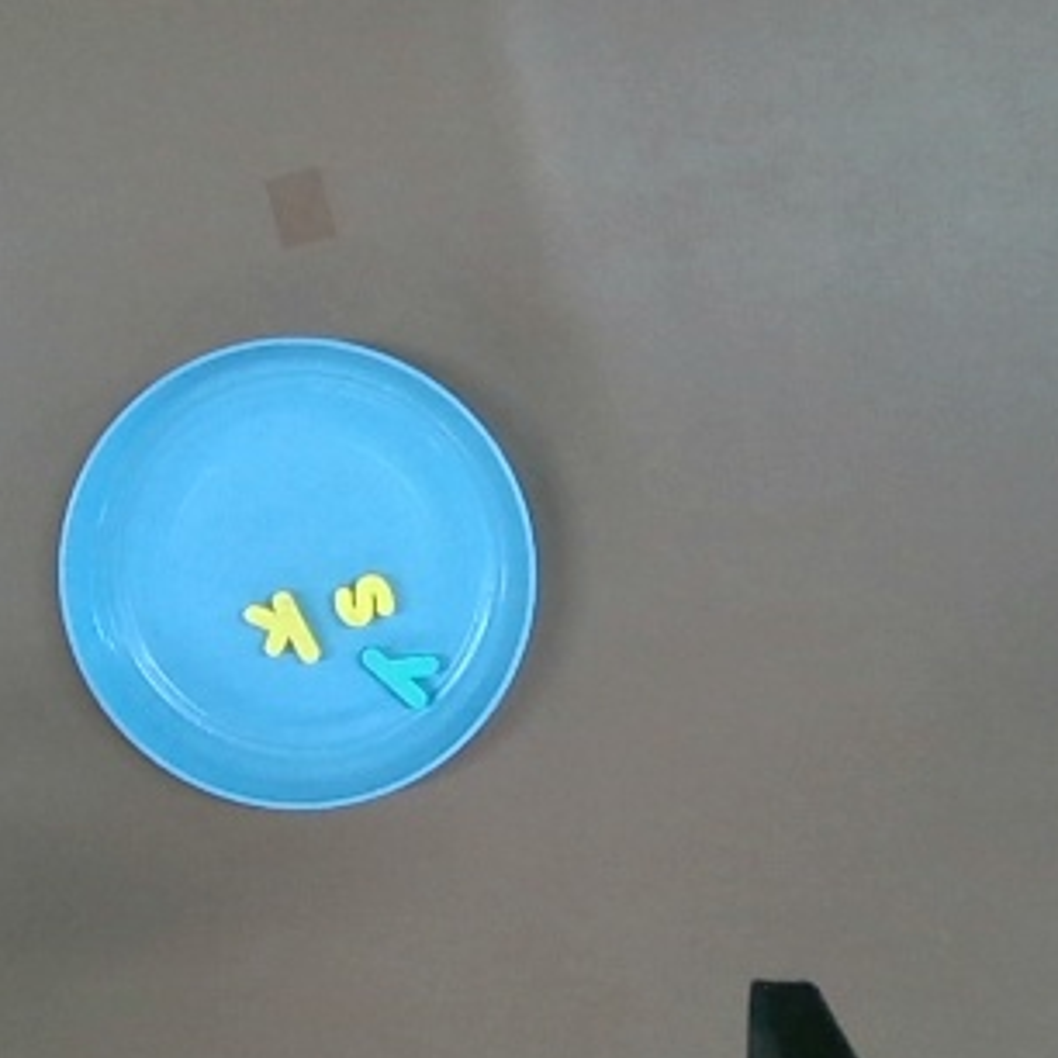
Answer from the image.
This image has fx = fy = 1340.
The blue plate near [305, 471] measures twenty centimetres across.
